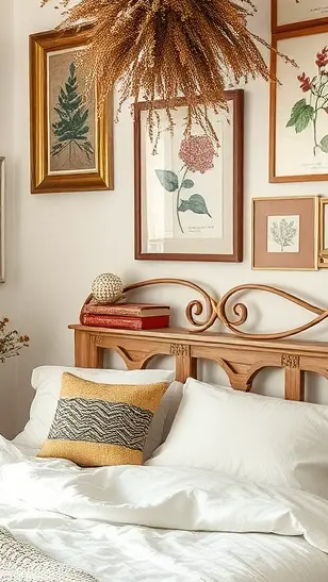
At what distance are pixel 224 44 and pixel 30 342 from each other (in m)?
1.74

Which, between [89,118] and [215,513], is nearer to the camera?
[215,513]

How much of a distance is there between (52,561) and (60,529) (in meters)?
0.36

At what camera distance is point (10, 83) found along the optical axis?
435 centimetres

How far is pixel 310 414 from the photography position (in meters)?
2.97

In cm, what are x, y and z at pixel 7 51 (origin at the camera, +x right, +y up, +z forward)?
(-69, 105, 435)

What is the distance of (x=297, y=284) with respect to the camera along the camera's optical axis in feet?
11.2

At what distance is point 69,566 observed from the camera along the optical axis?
7.37 feet

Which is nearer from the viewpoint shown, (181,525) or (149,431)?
(181,525)

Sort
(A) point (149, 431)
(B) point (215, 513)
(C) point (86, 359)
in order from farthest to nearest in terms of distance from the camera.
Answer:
1. (C) point (86, 359)
2. (A) point (149, 431)
3. (B) point (215, 513)

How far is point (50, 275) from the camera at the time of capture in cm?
426

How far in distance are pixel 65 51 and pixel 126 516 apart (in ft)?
7.24

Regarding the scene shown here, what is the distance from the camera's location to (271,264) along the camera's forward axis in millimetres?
3479

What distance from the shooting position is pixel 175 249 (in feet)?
12.4

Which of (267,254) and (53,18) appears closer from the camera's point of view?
(267,254)

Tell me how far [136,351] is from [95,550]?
1402mm

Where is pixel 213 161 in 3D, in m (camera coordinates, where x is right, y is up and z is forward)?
(0.18, 0.48, 3.63)

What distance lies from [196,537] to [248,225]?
1.35 meters

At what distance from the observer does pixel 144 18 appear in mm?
3207

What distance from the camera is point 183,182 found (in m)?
3.73

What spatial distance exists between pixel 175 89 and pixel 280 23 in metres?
0.44

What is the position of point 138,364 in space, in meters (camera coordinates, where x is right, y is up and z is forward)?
(-0.10, -0.29, 3.78)

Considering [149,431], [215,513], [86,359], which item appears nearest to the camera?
[215,513]
